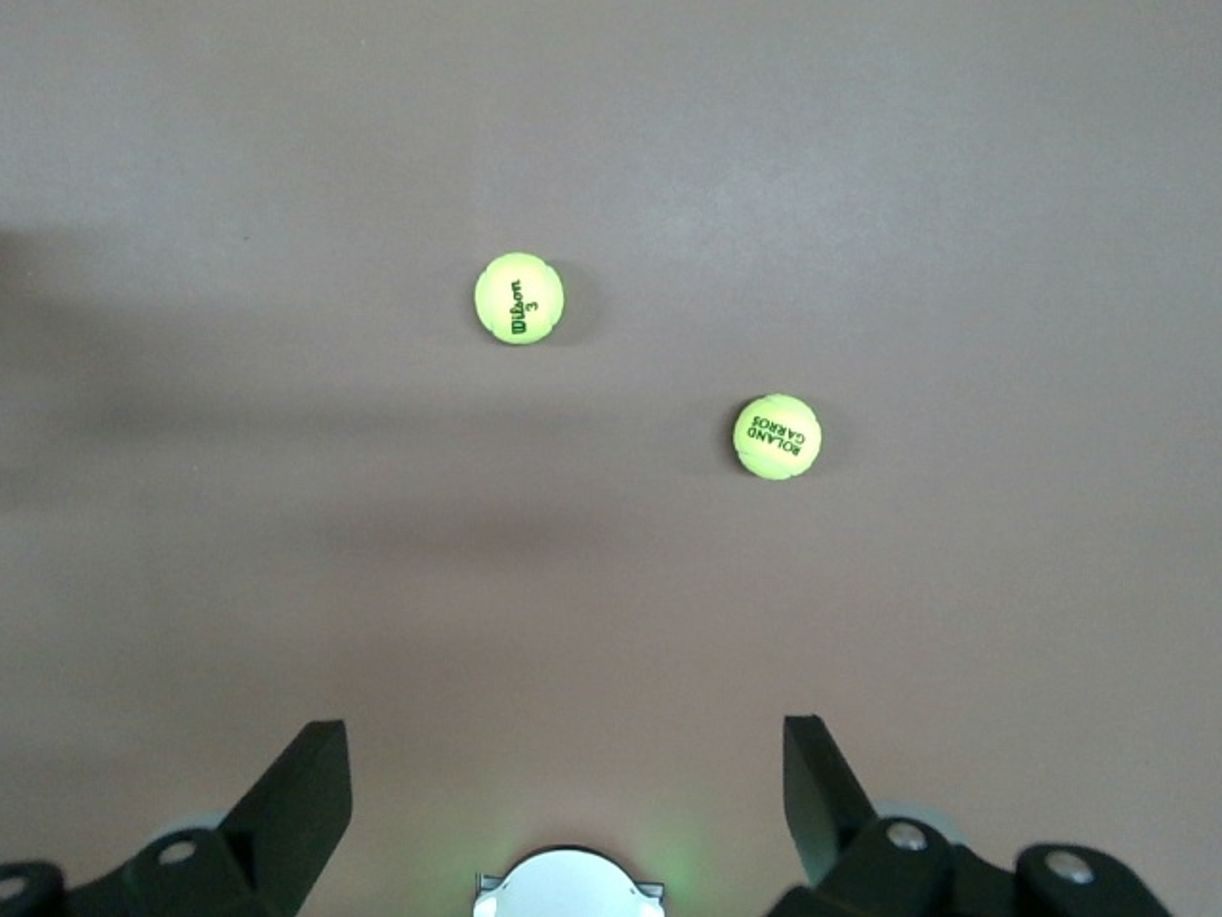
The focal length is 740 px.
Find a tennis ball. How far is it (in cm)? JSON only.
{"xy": [520, 291], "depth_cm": 54.8}
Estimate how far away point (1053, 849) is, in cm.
9.8
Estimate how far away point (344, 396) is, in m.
0.626
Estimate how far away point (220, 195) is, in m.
0.592
